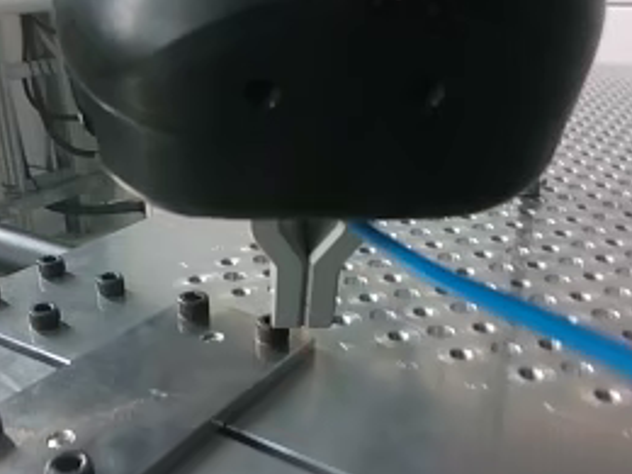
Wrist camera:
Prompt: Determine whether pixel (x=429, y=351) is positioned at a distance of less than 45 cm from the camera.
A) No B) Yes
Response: B

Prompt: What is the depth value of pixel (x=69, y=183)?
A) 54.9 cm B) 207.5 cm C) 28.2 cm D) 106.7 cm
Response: B

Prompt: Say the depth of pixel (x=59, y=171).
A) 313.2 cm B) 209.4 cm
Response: B

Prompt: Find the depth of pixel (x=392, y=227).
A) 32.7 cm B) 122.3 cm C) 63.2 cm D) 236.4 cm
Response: A

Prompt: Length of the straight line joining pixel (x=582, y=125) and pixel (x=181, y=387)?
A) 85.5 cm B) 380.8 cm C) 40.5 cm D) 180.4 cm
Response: C

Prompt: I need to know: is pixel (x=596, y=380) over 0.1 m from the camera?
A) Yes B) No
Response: A

